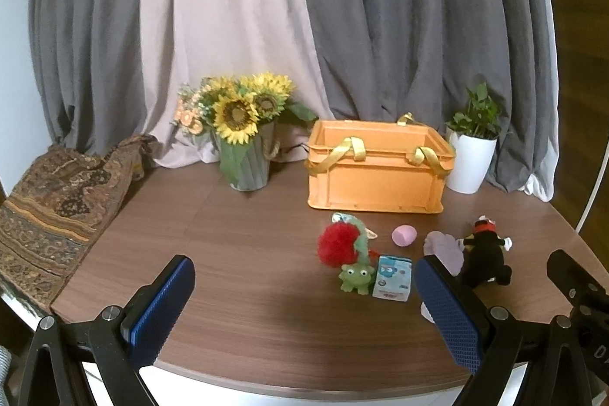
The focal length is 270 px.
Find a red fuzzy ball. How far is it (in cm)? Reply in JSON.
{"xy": [335, 243], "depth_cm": 39.1}
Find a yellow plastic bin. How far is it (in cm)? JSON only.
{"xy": [362, 166], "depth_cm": 49.8}
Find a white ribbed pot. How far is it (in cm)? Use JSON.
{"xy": [473, 152], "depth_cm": 53.5}
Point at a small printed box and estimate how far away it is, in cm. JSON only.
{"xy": [393, 276], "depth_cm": 35.5}
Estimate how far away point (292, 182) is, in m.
0.671
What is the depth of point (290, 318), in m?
0.331
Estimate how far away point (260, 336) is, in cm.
30.5
